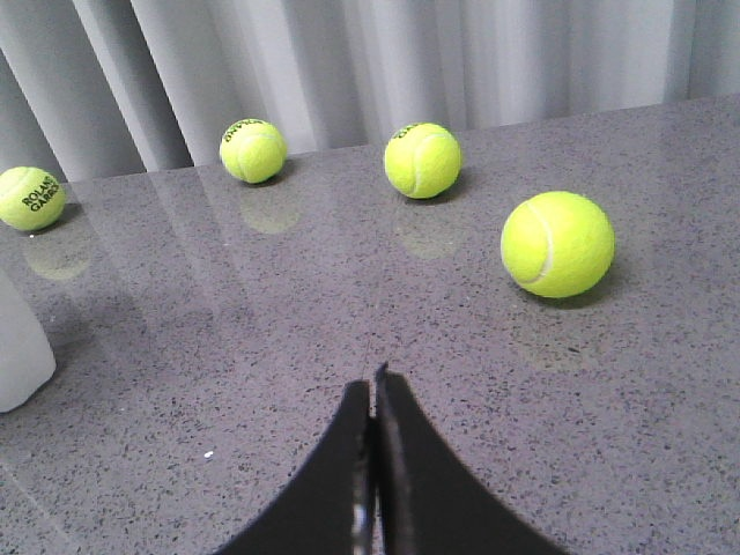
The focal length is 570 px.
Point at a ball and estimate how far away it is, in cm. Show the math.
Location: (559, 234)
Opposite edges: (557, 191), (557, 297)
Span in the image = 297 - 191 = 106 px
True span ≈ 6.5 cm
Distance from the camera = focal length · true span / span in the image = 570 · 6.5 / 106 = 35.0 cm
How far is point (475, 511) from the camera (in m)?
0.069
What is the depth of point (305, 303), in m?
0.417
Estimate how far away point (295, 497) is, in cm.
7.3
